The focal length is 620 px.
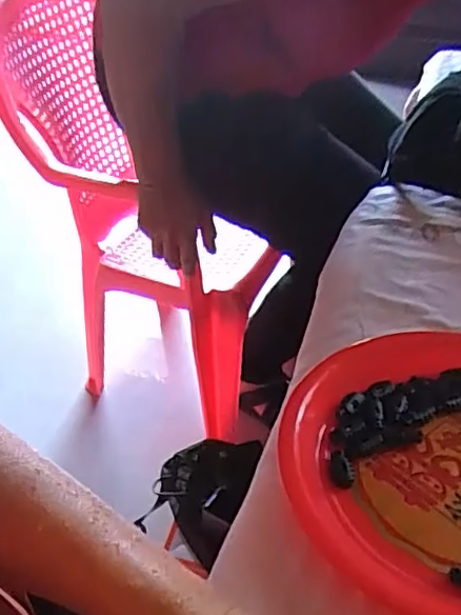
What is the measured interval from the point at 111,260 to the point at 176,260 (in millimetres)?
225

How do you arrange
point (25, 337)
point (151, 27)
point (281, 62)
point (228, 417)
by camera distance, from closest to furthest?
point (151, 27), point (281, 62), point (228, 417), point (25, 337)

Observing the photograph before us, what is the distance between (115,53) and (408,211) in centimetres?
37.0

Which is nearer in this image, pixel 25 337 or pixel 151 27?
pixel 151 27

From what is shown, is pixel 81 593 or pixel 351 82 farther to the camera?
pixel 351 82

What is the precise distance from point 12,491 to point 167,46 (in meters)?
0.547

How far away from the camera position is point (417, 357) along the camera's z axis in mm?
525

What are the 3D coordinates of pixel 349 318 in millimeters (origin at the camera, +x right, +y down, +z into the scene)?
(109, 13, 592)

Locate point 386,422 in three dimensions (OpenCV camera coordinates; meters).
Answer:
(0.119, 0.091, 0.481)

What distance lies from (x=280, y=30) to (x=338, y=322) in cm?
34.1

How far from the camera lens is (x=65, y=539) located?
13.00 inches

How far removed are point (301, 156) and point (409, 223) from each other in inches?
8.87

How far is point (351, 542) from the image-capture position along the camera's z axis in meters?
0.405

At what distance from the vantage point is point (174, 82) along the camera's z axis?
77.6cm

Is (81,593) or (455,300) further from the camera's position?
(455,300)

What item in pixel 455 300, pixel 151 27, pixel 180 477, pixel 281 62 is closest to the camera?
pixel 455 300

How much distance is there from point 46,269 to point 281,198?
93.6cm

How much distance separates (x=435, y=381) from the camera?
20.12 inches

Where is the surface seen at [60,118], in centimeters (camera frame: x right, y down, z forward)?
(-26.8, -29.0, 98.5)

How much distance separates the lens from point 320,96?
31.20 inches

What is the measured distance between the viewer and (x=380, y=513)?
1.392 feet

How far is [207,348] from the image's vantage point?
3.165 feet

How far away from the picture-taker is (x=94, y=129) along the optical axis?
1.070m
